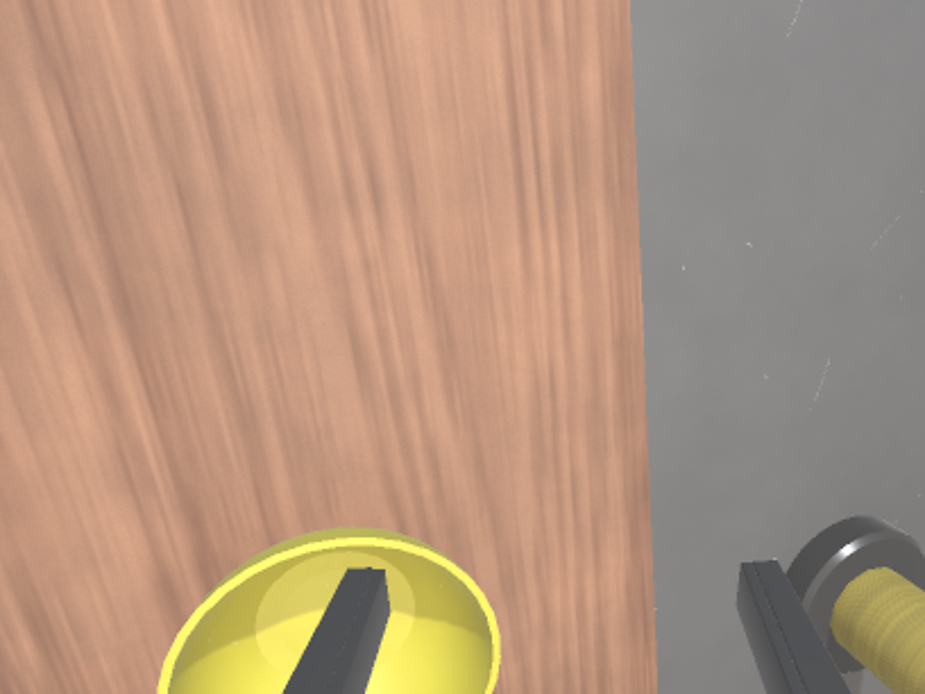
how much do i slide the jaws over and up or down so they're lined up on the bowl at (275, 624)
Answer in centimeters.
Left: 11.5 cm, down: 10.8 cm
how far till the fingertips are even with the bowl
Answer in centimeters.
11.0 cm
Where's the point at (41, 230) relative to the claw, left or right?
Left
if the hand moves 27 cm straight ahead, does it still fall short of the point at (41, 230)
Write 1 for yes and 0 for no.
0
In the wrist-mounted camera's picture, how far above or below the tool's aim does the point at (41, 230) appear? Answer in centimeters.
Up: 4.8 cm
